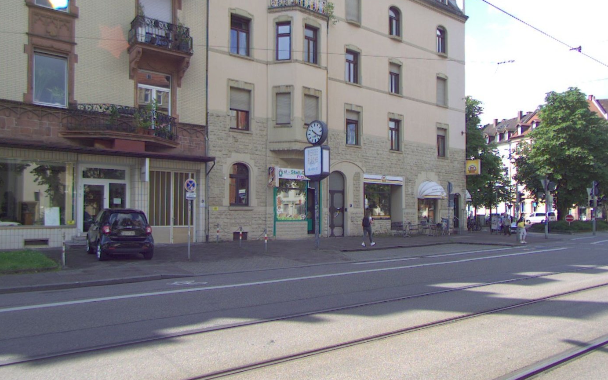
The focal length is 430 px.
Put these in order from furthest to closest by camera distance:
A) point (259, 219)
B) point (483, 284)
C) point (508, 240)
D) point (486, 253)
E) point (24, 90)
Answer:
point (508, 240) > point (259, 219) > point (486, 253) > point (24, 90) > point (483, 284)

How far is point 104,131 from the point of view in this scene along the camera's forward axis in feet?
51.5

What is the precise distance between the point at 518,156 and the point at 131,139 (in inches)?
1792

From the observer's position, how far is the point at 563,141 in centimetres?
4376

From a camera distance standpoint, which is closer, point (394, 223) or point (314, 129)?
point (314, 129)

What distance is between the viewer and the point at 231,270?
11.7 meters

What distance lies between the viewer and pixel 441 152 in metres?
31.9

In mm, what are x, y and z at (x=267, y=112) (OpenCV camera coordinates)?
(-1831, -3691, 21543)

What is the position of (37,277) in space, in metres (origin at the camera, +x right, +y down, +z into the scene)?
(-6.08, 1.92, 9.32)

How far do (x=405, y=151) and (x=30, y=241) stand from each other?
21957mm

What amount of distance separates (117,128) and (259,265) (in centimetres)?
789

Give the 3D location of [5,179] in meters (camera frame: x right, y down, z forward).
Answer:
(-13.75, -0.49, 18.71)

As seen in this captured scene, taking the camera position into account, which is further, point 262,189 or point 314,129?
point 262,189

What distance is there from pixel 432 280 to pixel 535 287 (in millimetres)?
1902

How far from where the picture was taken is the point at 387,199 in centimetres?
2734

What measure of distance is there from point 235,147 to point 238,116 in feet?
5.83

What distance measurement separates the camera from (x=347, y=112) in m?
25.8

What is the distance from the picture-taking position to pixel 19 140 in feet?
45.3

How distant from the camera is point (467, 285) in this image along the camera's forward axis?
8.94 metres

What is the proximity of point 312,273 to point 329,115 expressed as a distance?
15.0m

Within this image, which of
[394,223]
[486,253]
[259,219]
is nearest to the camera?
[486,253]

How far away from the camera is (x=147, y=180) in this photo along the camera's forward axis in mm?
17826

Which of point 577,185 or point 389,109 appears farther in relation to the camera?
point 577,185
